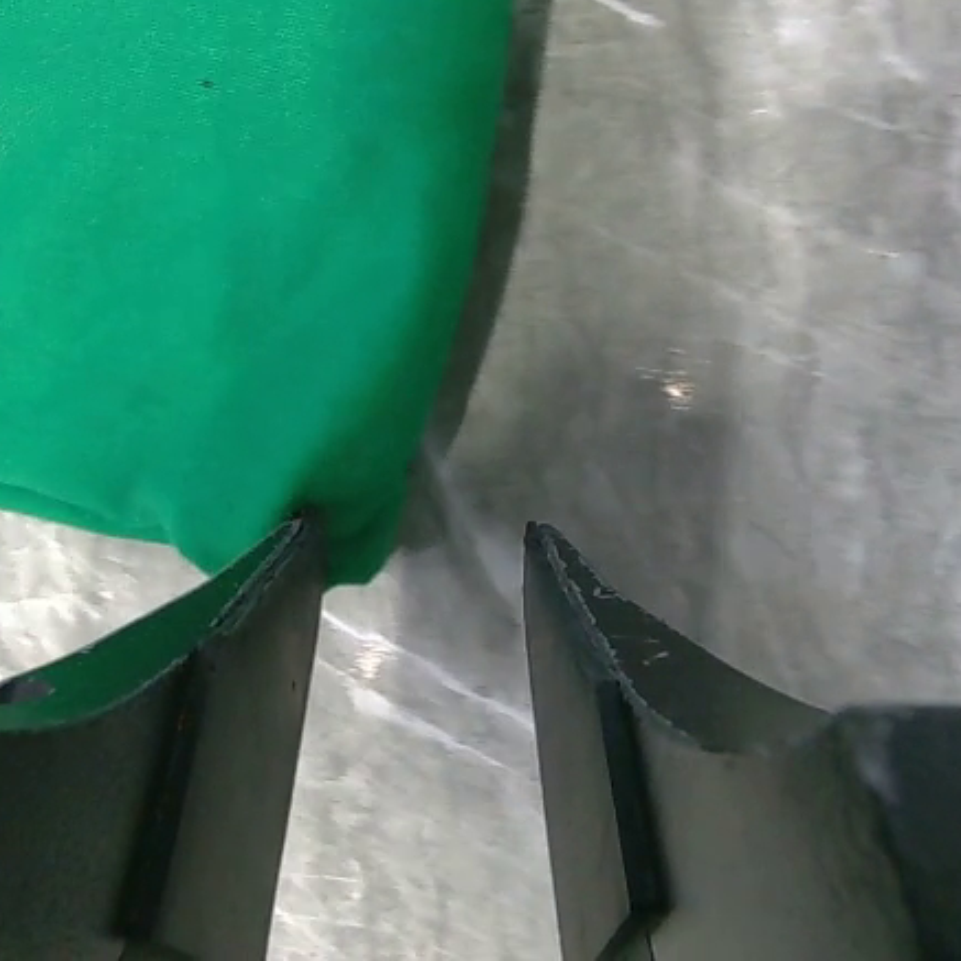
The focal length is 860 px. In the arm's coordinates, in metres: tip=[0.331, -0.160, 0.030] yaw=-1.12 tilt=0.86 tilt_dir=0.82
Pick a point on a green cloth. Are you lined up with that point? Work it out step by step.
Green cloth: pixel (119, 179)
Going straight down, the gripper lands at: (464, 522)
Offset right in the picture ≈ -0.067 m
Offset up in the picture ≈ 0.067 m
Picture right, in the arm's axes = (cos(yaw), sin(yaw)) = (cos(-1.12), sin(-1.12)) = (0.436, -0.900)
Picture up, in the arm's axes = (-sin(yaw), cos(yaw)) = (0.900, 0.436)
Move = offset right × picture right + offset up × picture up = -0.067 × (0.436, -0.900) + 0.067 × (0.900, 0.436) = (0.031, 0.090) m
New position = tip + move = (0.331, -0.160) + (0.031, 0.090) = (0.362, -0.070) m
Length of the move = √(0.031² + 0.090²) = 0.095 m
Lined up (within 0.02 m)? 0.095 ≥ 0.02, so no
